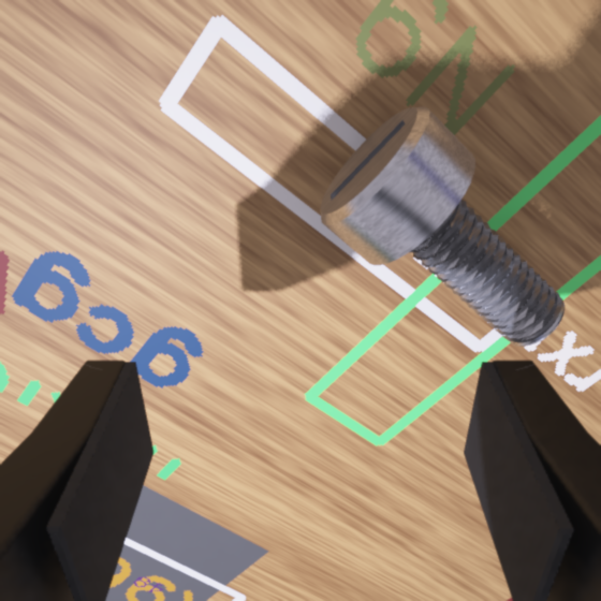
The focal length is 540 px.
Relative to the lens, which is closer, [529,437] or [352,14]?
[529,437]

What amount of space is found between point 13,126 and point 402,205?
9.0 centimetres

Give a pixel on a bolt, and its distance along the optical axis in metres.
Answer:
[418, 206], 0.098 metres

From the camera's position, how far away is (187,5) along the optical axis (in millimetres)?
110

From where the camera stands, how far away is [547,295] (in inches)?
4.70

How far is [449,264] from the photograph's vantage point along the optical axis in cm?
11.4

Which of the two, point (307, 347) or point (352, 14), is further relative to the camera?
point (307, 347)

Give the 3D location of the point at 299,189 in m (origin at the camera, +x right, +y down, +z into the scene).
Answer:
(0.000, -0.026, 0.128)

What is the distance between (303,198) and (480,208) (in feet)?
0.139

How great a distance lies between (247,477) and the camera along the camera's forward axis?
17.8cm

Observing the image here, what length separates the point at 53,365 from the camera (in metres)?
0.157

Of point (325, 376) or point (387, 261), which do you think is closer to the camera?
point (387, 261)

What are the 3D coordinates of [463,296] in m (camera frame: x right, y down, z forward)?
(0.037, -0.001, 0.122)

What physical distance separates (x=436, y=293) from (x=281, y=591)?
140 millimetres

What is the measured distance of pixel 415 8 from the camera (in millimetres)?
109

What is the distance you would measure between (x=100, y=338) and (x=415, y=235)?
96 mm

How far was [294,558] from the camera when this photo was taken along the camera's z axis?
0.652 feet

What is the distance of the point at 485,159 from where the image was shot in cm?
12.4
